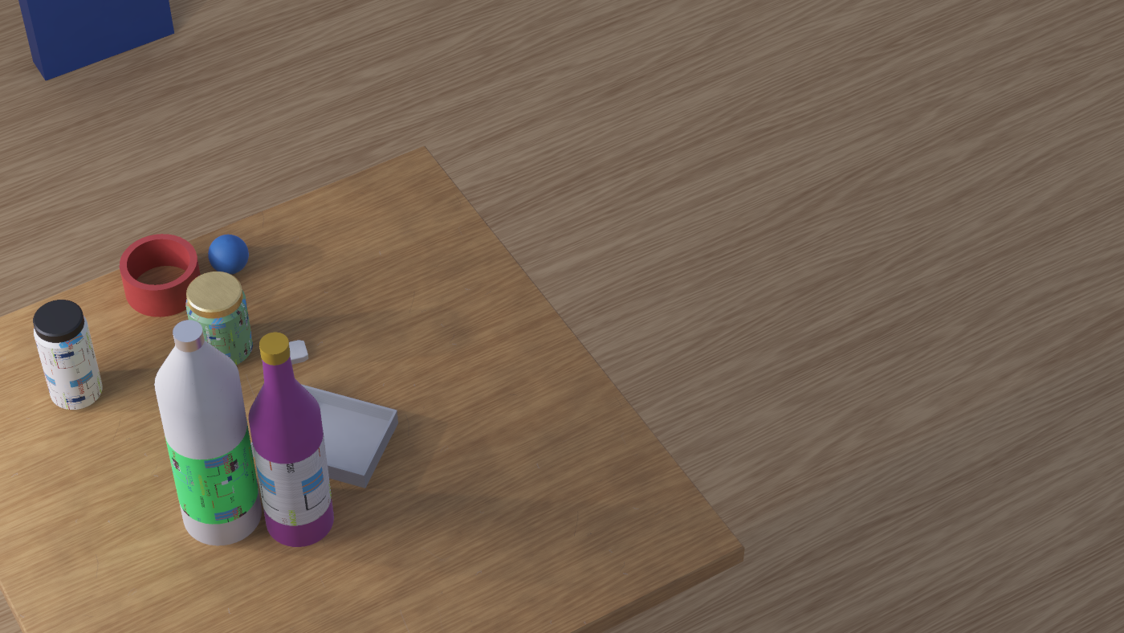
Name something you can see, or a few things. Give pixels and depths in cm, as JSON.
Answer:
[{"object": "jar", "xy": [67, 354], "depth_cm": 249.7}, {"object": "bottle", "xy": [208, 439], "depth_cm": 230.8}]

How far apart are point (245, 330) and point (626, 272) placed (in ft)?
3.968

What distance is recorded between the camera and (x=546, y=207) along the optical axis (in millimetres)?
3798

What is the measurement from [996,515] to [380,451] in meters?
1.221

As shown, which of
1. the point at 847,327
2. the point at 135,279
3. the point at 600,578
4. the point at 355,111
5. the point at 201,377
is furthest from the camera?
the point at 355,111

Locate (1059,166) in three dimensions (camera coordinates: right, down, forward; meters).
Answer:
(0.872, -0.263, 3.866)

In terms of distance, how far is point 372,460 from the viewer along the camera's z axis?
8.205 ft

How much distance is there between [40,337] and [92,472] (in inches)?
6.51

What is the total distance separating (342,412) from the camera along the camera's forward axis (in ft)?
8.429

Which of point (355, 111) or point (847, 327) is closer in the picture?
point (847, 327)

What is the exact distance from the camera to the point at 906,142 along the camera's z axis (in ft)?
12.815

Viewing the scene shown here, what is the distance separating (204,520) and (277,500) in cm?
9.1

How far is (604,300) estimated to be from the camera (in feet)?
11.994

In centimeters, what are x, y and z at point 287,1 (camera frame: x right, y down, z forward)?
(-51.9, -59.5, 415.9)

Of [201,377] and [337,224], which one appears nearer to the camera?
[201,377]

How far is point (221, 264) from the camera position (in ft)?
8.815

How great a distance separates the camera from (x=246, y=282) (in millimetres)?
2710

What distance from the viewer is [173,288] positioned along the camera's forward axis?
264.3 cm
